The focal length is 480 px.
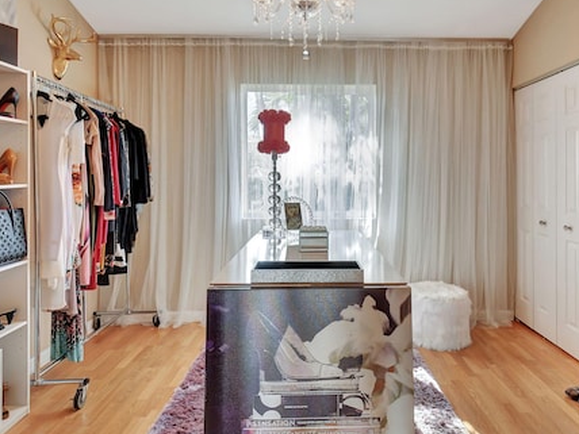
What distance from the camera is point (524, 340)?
3627mm

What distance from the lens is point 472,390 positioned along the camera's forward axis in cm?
279

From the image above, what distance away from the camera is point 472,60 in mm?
4003

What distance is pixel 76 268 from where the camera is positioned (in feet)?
9.67

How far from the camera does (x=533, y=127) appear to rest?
3698mm

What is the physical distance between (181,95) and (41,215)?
179 cm

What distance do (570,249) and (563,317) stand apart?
51cm

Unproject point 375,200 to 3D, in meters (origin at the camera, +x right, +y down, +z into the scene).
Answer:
(0.75, -0.14, 4.07)

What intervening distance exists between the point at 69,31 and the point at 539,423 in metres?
3.84

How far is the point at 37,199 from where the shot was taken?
272 cm

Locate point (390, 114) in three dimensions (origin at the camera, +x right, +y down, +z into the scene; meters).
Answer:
(0.88, -0.90, 4.06)

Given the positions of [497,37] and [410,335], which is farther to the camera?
[497,37]

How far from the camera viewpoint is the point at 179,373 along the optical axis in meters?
3.16

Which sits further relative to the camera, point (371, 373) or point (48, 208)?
point (48, 208)

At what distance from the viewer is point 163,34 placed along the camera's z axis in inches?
160

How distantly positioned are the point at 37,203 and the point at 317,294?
6.26ft

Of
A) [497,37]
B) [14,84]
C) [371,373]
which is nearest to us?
[371,373]

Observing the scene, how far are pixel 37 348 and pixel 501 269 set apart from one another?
3.53 m

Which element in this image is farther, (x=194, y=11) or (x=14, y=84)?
(x=194, y=11)

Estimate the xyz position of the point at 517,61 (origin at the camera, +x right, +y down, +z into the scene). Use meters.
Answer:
(1.95, -1.33, 3.89)

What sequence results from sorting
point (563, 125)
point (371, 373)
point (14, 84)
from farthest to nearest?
1. point (563, 125)
2. point (14, 84)
3. point (371, 373)

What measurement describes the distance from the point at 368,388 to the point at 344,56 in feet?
10.5

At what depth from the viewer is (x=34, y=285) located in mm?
2956
